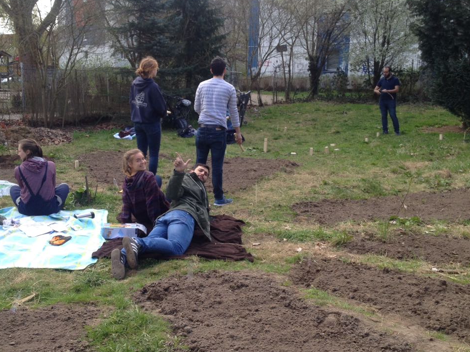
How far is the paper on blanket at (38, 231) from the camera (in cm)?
587.5
